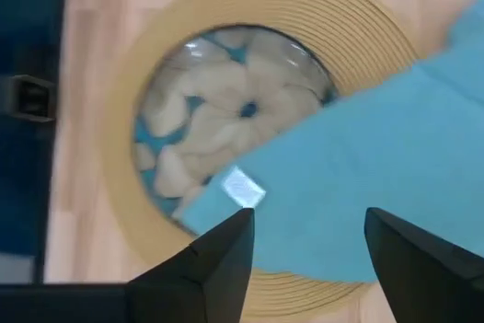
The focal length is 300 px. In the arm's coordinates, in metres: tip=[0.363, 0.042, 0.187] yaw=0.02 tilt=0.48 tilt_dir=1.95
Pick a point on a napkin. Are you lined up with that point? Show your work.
Napkin: pixel (418, 156)
Where the gripper would land: (327, 205)
Offset right in the image ≈ 0.080 m
Offset up in the image ≈ 0.043 m
Image right, in the arm's axes = (cos(yaw), sin(yaw)) = (cos(0.02), sin(0.02)) = (1.000, 0.020)
Image up, in the arm's axes = (-sin(yaw), cos(yaw)) = (-0.020, 1.000)
Move = offset right × image right + offset up × image up = 0.080 × (1.000, 0.020) + 0.043 × (-0.020, 1.000) = (0.079, 0.045) m
New position = tip + move = (0.363, 0.042) + (0.079, 0.045) = (0.442, 0.087) m
Distance to move = √(0.079² + 0.045²) = 0.091 m
Lined up (within 0.02 m)? 0.091 ≥ 0.02, so no
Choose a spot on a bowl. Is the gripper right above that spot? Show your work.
Bowl: pixel (216, 102)
Where the gripper would land: (327, 205)
Offset right in the image ≈ -0.112 m
Offset up in the image ≈ 0.103 m
Image right, in the arm's axes = (cos(yaw), sin(yaw)) = (cos(0.02), sin(0.02)) = (1.000, 0.020)
Image up, in the arm's axes = (-sin(yaw), cos(yaw)) = (-0.020, 1.000)
Move = offset right × image right + offset up × image up = -0.112 × (1.000, 0.020) + 0.103 × (-0.020, 1.000) = (-0.114, 0.101) m
New position = tip + move = (0.363, 0.042) + (-0.114, 0.101) = (0.249, 0.143) m
Distance to move = √((-0.114)² + 0.101²) = 0.152 m
Lined up (within 0.02 m)? 0.152 ≥ 0.02, so no
